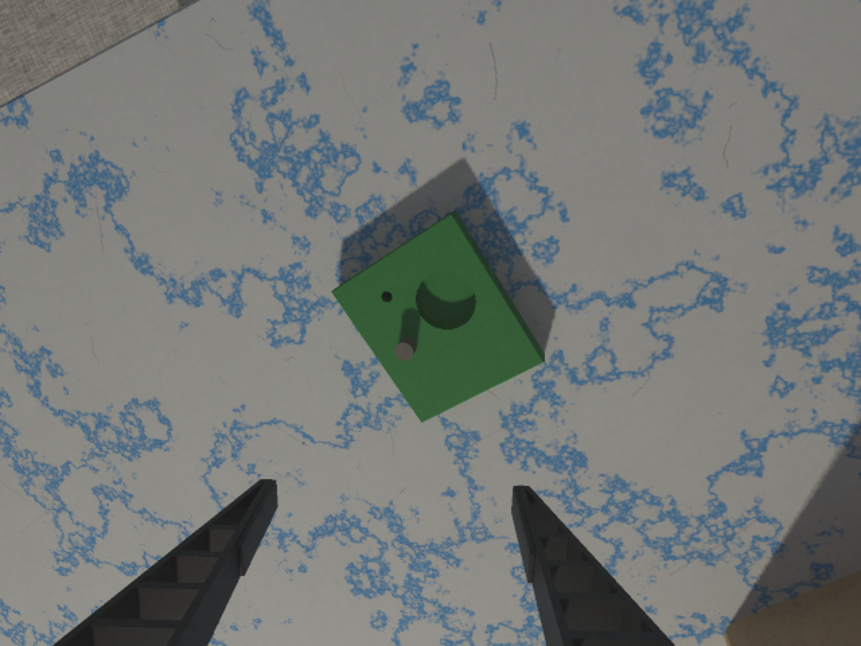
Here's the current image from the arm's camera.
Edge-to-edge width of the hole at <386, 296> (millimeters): 5 mm
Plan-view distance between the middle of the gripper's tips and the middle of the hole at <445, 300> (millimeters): 37 mm
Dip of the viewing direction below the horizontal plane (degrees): 68 deg
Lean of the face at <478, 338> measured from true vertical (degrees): 90 deg
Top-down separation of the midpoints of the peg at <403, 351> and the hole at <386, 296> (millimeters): 25 mm
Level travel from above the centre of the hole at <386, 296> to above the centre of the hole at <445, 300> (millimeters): 26 mm
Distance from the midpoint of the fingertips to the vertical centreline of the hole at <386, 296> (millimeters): 46 mm
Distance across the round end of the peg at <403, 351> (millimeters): 9 mm
